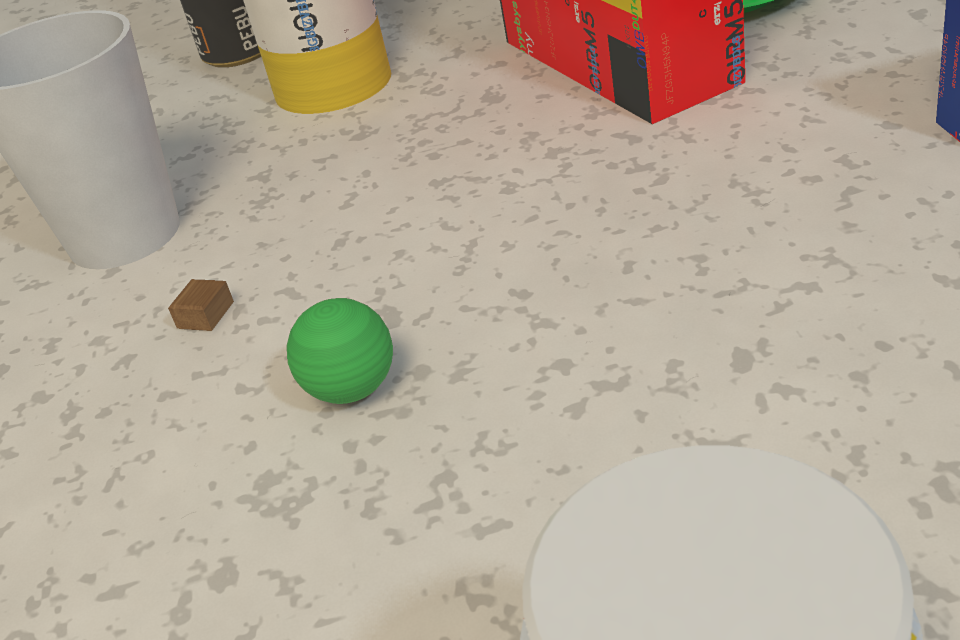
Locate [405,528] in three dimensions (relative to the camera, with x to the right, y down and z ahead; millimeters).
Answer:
(-27, 74, 394)

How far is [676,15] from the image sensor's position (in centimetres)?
56.5

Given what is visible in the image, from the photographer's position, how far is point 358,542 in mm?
393

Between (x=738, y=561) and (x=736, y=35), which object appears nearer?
(x=738, y=561)

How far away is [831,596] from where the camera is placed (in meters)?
0.21

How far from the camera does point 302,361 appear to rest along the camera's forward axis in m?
0.43

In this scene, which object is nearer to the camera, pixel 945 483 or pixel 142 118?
pixel 945 483

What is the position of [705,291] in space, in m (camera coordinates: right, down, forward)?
(0.096, -0.012, 0.471)

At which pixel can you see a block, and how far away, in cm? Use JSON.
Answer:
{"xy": [201, 304], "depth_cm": 50.5}

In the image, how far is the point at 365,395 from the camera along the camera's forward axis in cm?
44.3

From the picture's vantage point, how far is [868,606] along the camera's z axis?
209 mm

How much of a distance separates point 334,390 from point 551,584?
220 mm

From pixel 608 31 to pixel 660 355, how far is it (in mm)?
223

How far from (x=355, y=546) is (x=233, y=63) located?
459 mm

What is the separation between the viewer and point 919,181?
0.51m

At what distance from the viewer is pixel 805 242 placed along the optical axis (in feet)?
1.60

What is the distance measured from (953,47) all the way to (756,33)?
0.536ft

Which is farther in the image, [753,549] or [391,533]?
[391,533]
